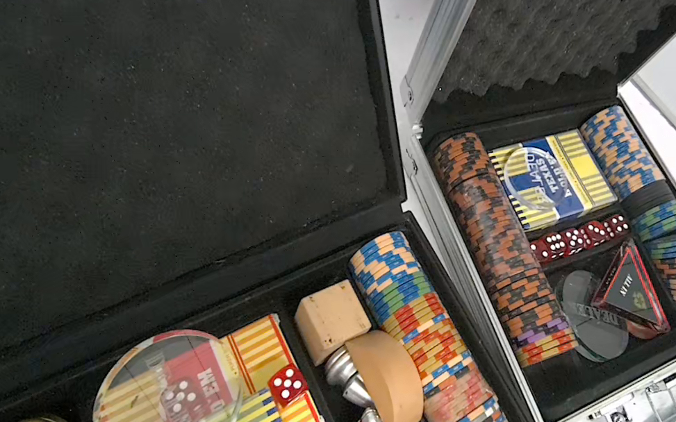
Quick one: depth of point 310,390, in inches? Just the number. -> 9.9
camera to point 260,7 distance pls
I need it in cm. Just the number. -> 23.8
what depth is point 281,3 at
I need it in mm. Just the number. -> 241
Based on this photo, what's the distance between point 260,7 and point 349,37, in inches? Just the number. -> 1.9
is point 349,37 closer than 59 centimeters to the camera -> Yes
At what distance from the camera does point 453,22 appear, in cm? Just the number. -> 24.1
